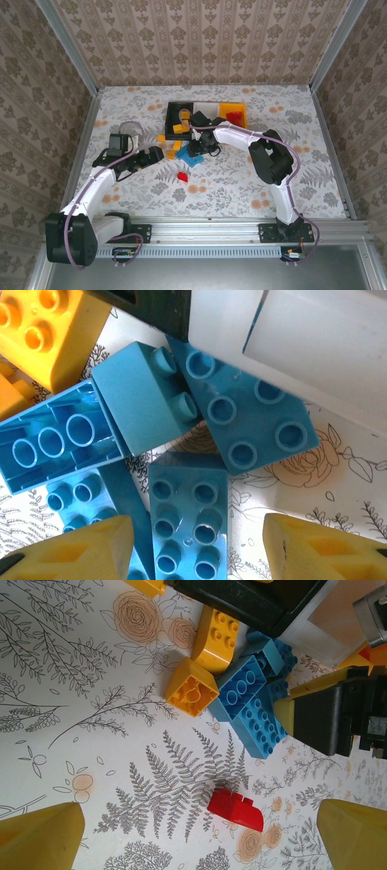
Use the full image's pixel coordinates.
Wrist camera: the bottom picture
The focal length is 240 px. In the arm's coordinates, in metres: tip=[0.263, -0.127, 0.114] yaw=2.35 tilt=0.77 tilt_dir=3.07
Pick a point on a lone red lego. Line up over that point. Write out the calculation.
Lone red lego: pixel (236, 809)
Where the gripper would land: (119, 775)
Offset right in the image ≈ 0.091 m
Offset up in the image ≈ -0.036 m
Image right, in the arm's axes = (cos(yaw), sin(yaw)) = (cos(2.35), sin(2.35)) = (-0.703, 0.711)
Image up, in the arm's axes = (-sin(yaw), cos(yaw)) = (-0.711, -0.703)
Move = offset right · image right + offset up · image up = 0.091 · (-0.703, 0.711) + (-0.036) · (-0.711, -0.703) = (-0.038, 0.090) m
Target = tip + move = (0.263, -0.127) + (-0.038, 0.090) = (0.225, -0.037) m
Distance to move = √((-0.038)² + 0.090²) = 0.098 m
Lined up to begin with (within 0.02 m)? 0.098 ≥ 0.02, so no
